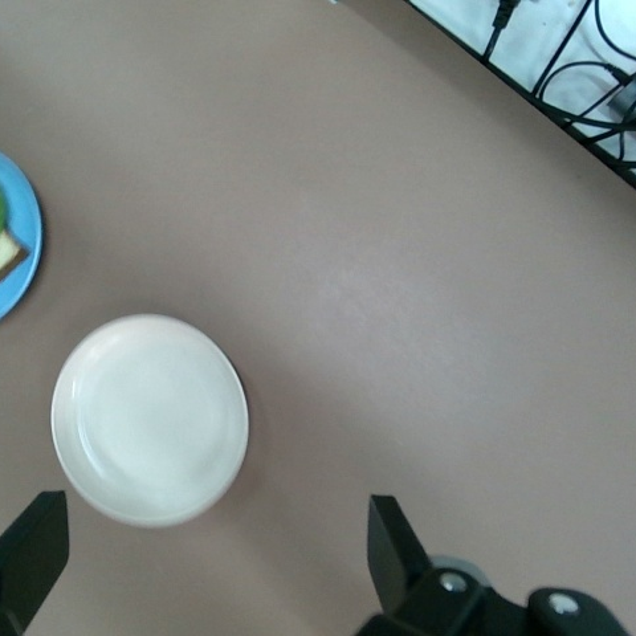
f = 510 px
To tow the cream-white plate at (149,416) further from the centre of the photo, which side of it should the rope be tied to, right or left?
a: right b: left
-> b
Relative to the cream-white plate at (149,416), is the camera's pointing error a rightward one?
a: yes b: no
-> a
